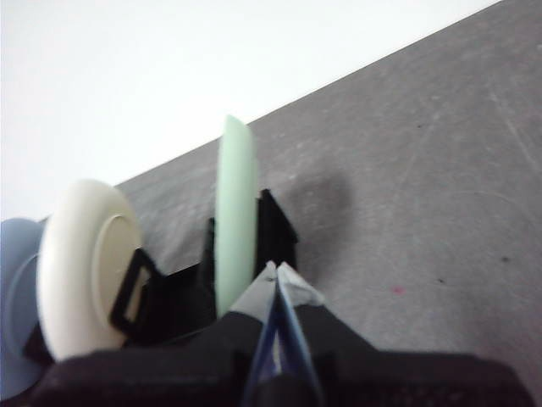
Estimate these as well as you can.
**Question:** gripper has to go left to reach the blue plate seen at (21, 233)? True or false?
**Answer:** True.

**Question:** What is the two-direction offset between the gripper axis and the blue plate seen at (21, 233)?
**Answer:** Left by 28.1 cm, then down by 11.2 cm.

